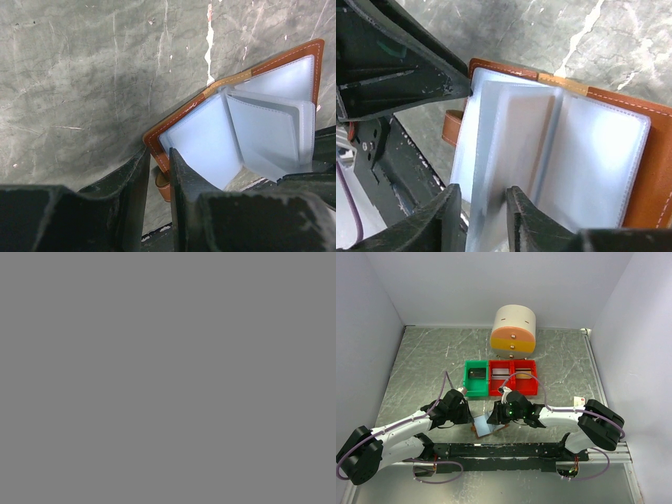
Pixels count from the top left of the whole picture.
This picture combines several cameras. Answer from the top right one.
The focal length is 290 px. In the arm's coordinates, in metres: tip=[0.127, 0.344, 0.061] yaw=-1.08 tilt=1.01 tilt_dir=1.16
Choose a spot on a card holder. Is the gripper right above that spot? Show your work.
Card holder: pixel (670, 165)
Spot straight below the gripper: (545, 173)
Gap right in the picture: about 0.073 m
Gap up in the picture: about 0.018 m
Picture right, in the arm's axes = (cos(yaw), sin(yaw)) = (cos(-1.08), sin(-1.08)) = (0.471, -0.882)
Picture up, in the arm's axes = (-sin(yaw), cos(yaw)) = (0.882, 0.471)
Move = gap right * picture right + gap up * picture up = 0.073 * (0.471, -0.882) + 0.018 * (0.882, 0.471) = (0.050, -0.056) m
Goal = tip + move = (0.127, 0.344) + (0.050, -0.056) = (0.177, 0.288) m
Length of the move = sqrt(0.050^2 + (-0.056)^2) = 0.075 m
Lined up (within 0.02 m)? 0.075 >= 0.02, so no
